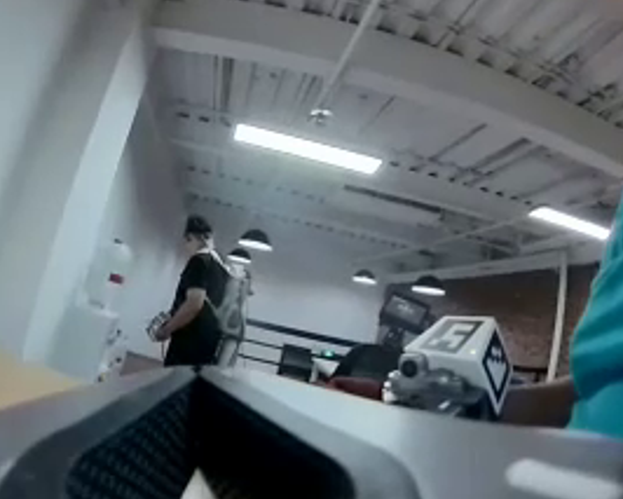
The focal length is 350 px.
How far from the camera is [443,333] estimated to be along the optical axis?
0.363 metres

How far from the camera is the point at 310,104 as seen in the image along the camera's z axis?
2.877m

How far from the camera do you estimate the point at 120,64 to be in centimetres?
140.6

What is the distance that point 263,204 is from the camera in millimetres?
4343

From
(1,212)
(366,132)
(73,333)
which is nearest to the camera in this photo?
(1,212)

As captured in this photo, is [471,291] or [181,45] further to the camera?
[471,291]

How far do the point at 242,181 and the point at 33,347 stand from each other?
11.296ft

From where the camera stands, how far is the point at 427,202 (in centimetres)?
400.4

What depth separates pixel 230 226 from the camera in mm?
4374

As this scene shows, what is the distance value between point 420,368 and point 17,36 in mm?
1530

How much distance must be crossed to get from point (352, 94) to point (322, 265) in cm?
240.7

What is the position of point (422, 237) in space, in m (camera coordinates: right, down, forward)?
(1.454, -0.137, 4.861)

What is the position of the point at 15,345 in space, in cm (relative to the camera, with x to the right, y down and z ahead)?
(-115.1, 44.3, 108.8)

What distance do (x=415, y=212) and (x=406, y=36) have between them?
2431 millimetres

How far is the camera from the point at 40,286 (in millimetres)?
1166

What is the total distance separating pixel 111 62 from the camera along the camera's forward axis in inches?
54.02

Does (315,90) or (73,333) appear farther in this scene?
(315,90)

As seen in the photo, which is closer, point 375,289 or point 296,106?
point 296,106

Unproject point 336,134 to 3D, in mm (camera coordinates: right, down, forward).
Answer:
(265, -1073, 3360)

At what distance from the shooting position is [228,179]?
4320 millimetres

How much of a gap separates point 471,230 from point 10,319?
4.784m

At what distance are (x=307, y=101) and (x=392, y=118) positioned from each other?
2.360ft

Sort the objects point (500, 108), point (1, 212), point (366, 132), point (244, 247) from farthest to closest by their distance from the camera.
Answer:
1. point (244, 247)
2. point (366, 132)
3. point (500, 108)
4. point (1, 212)
